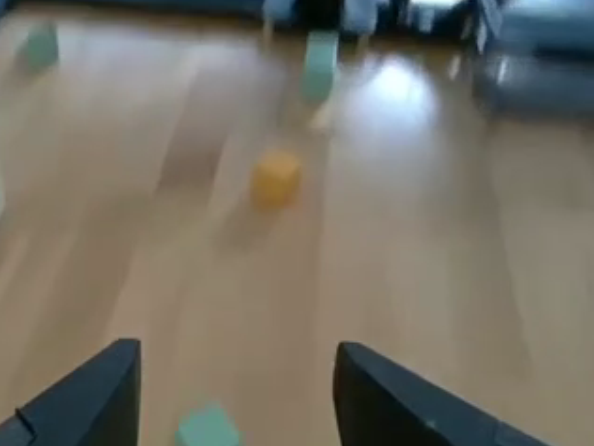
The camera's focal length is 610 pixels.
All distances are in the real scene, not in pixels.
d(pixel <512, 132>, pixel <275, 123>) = 23 cm.
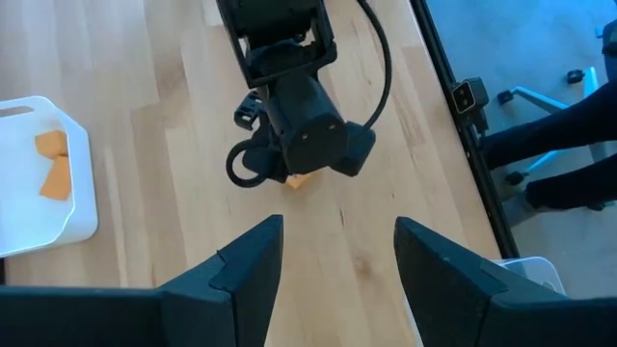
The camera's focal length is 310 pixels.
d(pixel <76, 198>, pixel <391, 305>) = 47 cm.
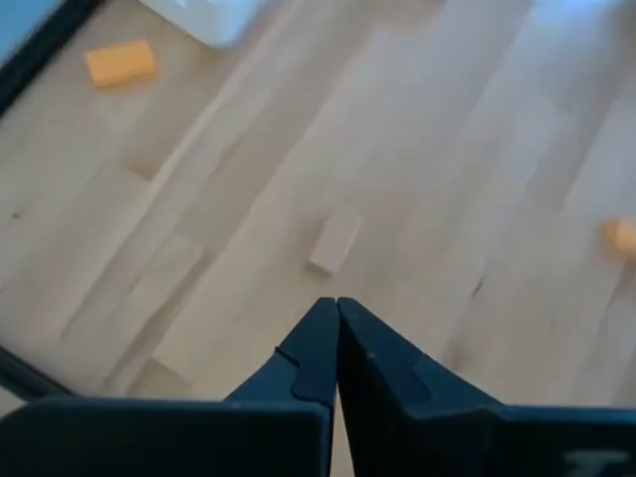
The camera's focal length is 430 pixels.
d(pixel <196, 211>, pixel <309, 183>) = 12 cm.
